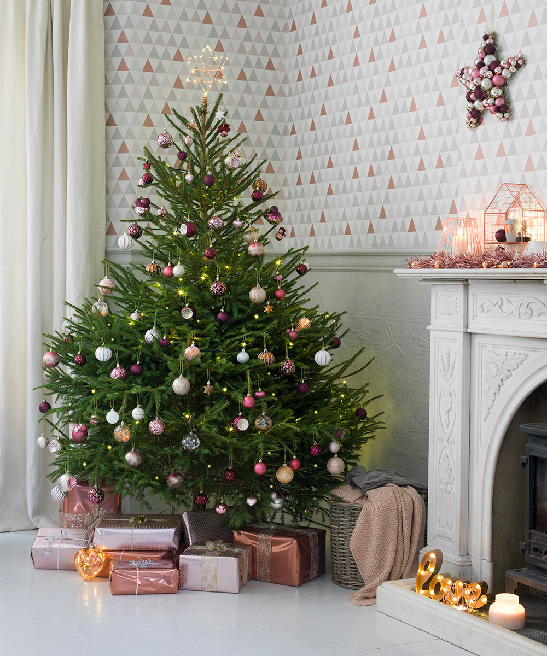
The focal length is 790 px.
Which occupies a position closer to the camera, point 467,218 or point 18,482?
point 467,218

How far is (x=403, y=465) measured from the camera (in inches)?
138

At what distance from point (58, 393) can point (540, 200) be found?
2.13 meters

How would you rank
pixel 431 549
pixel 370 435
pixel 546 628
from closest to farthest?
pixel 546 628, pixel 431 549, pixel 370 435

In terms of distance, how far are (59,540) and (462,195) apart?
2166mm

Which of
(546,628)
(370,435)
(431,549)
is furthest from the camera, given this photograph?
(370,435)

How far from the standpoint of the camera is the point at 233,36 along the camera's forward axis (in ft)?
13.7

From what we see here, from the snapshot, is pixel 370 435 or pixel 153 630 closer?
pixel 153 630

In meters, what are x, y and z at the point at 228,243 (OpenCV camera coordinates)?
(-0.19, -0.35, 3.25)

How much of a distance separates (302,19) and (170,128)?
95cm

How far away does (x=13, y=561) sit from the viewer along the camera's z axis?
3355 mm

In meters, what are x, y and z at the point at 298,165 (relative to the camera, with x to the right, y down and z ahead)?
(0.14, -0.88, 4.28)

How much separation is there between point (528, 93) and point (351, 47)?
4.20ft

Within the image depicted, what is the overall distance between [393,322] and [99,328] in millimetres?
1307

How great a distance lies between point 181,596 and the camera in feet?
9.66

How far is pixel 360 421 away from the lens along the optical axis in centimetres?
332

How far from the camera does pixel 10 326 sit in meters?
3.85

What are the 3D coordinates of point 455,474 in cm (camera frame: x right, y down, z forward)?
(65, 52, 281)

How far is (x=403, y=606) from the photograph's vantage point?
2711mm

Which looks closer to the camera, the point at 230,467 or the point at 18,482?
the point at 230,467

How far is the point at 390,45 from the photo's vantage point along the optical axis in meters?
3.58

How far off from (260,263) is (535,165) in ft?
3.60

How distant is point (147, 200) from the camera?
10.6ft
